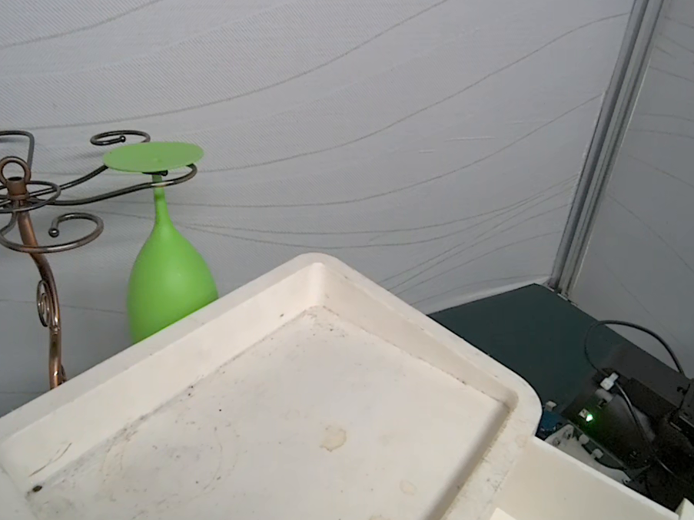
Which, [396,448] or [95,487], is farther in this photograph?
[396,448]

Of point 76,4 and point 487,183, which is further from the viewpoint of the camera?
point 487,183

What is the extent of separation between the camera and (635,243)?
864 mm

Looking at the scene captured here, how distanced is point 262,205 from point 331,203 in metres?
0.096

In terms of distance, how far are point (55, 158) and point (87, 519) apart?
36.4 centimetres

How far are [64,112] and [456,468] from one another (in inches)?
17.51

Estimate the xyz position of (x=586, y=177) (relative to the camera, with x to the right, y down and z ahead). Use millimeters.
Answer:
(385, -122, 894)

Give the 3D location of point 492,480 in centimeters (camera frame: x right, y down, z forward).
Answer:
(7.4, 10.8, 26.9)

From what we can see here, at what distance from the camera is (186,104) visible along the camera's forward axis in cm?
52.9

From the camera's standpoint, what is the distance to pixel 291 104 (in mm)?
591

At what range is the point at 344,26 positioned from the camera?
0.583 m

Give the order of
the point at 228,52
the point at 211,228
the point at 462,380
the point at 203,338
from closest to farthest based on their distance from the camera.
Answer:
the point at 203,338 → the point at 462,380 → the point at 228,52 → the point at 211,228

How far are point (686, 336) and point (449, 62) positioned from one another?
1.729 ft

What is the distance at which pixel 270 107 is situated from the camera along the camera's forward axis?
579 mm

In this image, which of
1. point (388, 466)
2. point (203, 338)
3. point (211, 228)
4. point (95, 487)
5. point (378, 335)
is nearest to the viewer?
point (95, 487)

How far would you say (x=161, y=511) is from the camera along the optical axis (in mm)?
239

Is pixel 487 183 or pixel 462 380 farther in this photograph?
pixel 487 183

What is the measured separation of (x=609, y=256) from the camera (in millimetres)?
903

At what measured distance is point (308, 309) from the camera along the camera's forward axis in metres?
0.395

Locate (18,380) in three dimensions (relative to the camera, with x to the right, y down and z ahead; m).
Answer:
(-0.383, 0.132, 0.561)

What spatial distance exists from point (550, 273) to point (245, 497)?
839mm

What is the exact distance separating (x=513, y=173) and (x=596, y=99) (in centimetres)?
16.2

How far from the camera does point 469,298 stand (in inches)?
35.16
